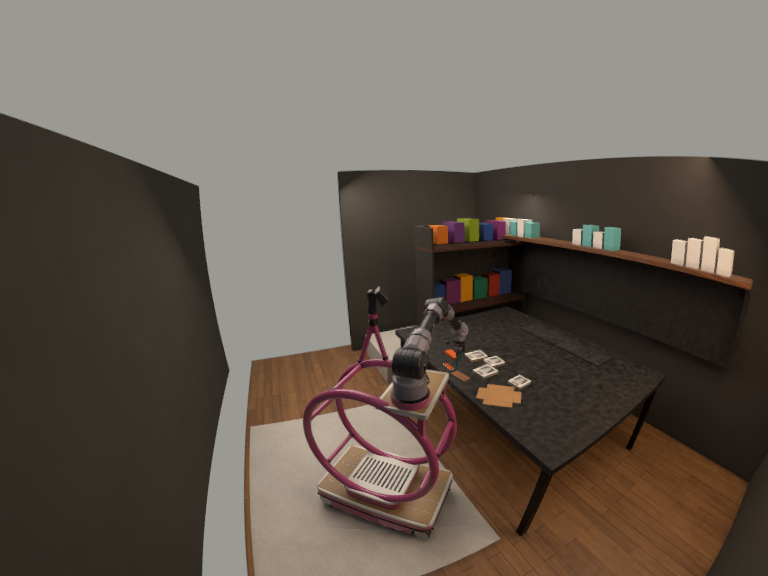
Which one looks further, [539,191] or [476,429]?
[539,191]

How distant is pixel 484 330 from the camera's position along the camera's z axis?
274.7 cm

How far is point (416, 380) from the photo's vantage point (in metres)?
1.250

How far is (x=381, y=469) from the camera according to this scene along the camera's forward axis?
174.4cm

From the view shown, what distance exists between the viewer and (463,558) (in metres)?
1.250

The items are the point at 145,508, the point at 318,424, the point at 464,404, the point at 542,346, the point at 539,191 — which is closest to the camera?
the point at 145,508

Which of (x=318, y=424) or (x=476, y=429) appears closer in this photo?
(x=476, y=429)

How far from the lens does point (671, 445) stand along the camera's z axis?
1.573 metres

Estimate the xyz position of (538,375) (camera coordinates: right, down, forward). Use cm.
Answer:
(107.6, 60.9, 190.2)

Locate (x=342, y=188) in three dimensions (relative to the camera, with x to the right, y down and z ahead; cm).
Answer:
(-50.2, -120.4, 357.3)

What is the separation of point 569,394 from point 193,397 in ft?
9.052

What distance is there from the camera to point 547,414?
4.894 feet

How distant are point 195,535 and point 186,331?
1.622 meters

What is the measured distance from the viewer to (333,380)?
133.31 inches

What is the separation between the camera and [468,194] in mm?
4170

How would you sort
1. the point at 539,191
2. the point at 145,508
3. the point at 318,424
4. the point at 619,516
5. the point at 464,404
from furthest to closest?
the point at 539,191 > the point at 464,404 > the point at 318,424 > the point at 619,516 > the point at 145,508

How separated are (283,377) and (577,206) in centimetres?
377.6

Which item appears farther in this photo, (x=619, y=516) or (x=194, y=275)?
(x=194, y=275)

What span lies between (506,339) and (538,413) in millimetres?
1052

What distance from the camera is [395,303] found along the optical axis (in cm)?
415.6

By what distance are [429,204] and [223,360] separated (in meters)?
3.342

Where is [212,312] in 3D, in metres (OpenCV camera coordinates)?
(-2.022, 0.289, 3.241)

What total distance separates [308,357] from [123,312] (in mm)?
2896
